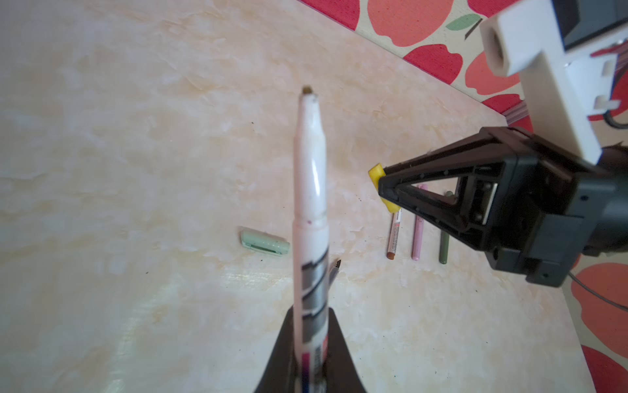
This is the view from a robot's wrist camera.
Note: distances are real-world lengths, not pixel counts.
### Say how far point (434, 249) is from point (559, 262).
I get 11.1 inches.

### Compute the depth of point (553, 246) in camera coordinates.
Approximately 4.6 inches.

### Tell me the distance from the viewpoint to point (538, 31).
4.2 inches.

### Is point (114, 327) further away from the camera than point (434, 249)?
nope

### the depth at point (287, 204)?
Somewhere near 11.3 inches.

### Quick one: point (304, 338) or point (559, 262), which is farther out from the camera?
It's point (559, 262).

### Estimate, in the real 3D scene, the distance from point (114, 327) to point (538, 31).
They're about 13.4 inches apart.

### What is the distance between point (553, 246) and point (304, 338), measured point to point?
Somewhere around 5.6 inches.

